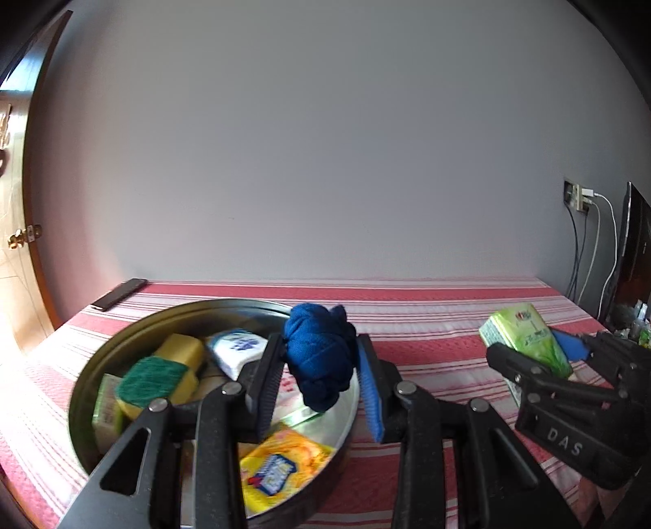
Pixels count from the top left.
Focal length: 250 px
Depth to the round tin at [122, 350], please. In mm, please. approx. 174 mm
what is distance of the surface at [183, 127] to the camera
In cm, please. approx. 32.8 cm
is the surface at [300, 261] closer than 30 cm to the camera nope
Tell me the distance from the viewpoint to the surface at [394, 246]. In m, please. approx. 0.422 m
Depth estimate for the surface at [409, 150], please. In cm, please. approx. 35.1 cm
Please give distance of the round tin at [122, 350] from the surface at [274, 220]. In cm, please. approx. 30.4 cm
